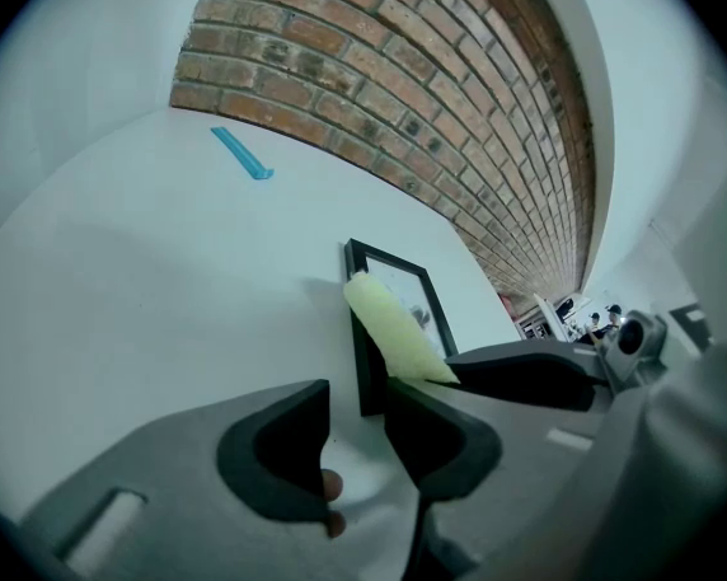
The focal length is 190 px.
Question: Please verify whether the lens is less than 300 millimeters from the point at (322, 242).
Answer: yes

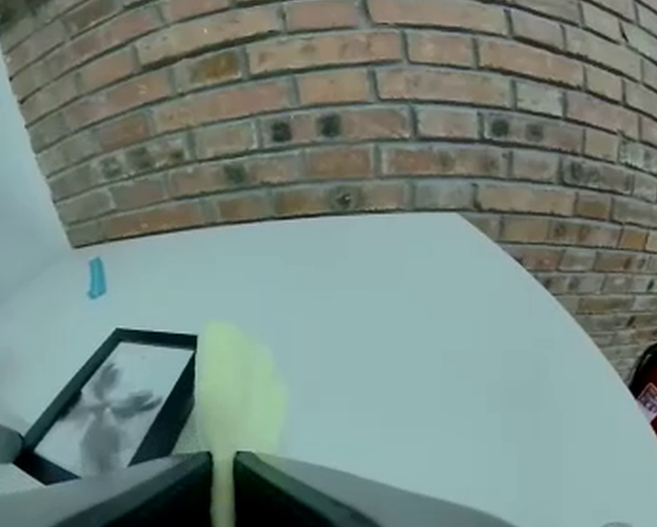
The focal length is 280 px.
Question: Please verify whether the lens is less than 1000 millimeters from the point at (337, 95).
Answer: yes

